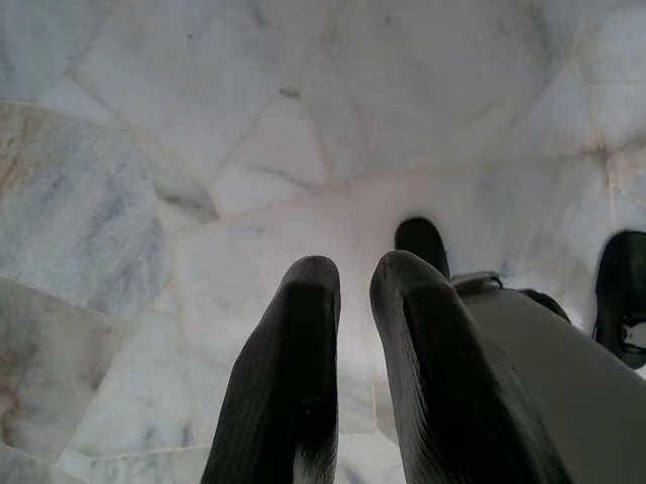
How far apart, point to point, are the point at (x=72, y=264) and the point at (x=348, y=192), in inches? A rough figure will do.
20 inches
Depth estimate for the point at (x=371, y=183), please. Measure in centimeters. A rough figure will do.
65 centimeters
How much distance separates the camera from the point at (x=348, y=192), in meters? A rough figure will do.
0.65 meters
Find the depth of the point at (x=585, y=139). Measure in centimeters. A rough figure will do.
60 centimeters
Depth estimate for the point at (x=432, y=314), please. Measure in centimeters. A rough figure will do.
7 centimeters
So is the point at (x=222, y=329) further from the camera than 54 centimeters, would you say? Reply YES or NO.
YES
